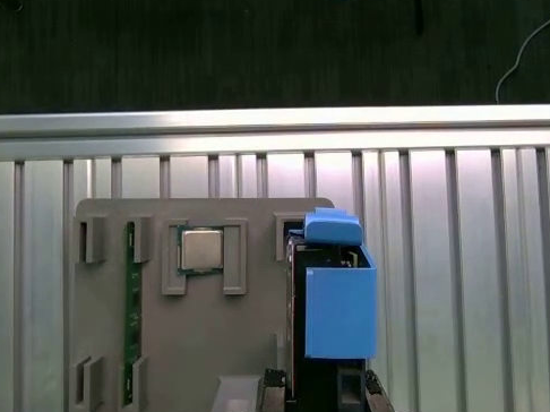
From the look of it, point (23, 263) is 0.37 m from the camera.
Between the disk at (338, 310) and the green memory stick at (134, 317), the one more in the foreground is the disk.
The distance of the processor chip at (202, 250) from the green memory stick at (134, 317) is about 0.07 m.
The processor chip at (202, 250) sits 0.35 m from the camera.
Of point (289, 128) and point (324, 49), the lower depth value goes to point (289, 128).
The camera sees the fixture plate at (206, 394) at a depth of 0.36 m.
A straight line from the disk at (338, 310) to the fixture plate at (206, 394) would be 0.27 m long.
